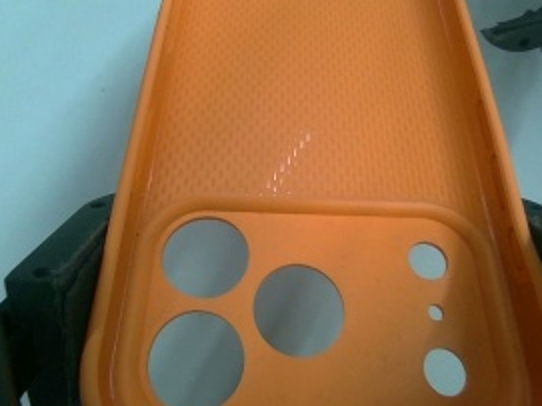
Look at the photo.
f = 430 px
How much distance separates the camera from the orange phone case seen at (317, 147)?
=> approx. 0.096 m
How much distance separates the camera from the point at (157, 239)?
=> approx. 0.083 m
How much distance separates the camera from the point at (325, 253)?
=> approx. 0.084 m
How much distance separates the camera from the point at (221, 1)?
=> approx. 0.127 m
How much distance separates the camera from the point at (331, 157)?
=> approx. 0.095 m
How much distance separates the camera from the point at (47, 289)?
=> approx. 0.063 m
